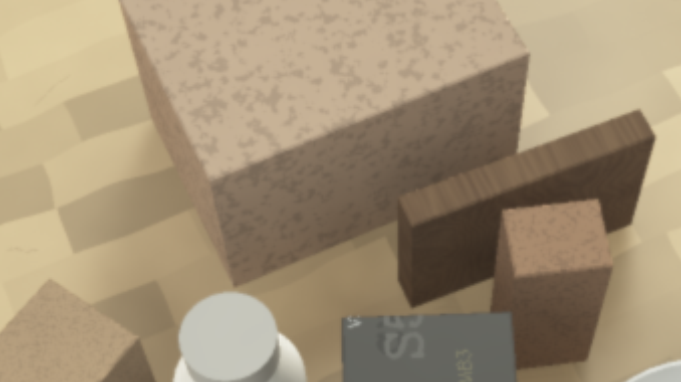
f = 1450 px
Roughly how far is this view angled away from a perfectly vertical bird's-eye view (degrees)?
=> ~31°
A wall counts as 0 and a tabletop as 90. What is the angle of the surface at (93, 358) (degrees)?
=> ~90°
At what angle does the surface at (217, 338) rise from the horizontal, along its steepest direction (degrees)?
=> ~0°
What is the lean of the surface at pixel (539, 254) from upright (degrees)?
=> ~90°
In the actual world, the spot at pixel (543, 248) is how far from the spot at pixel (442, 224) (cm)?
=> ~4.5 centimeters
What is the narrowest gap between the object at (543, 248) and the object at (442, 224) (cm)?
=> ~1.3 centimeters
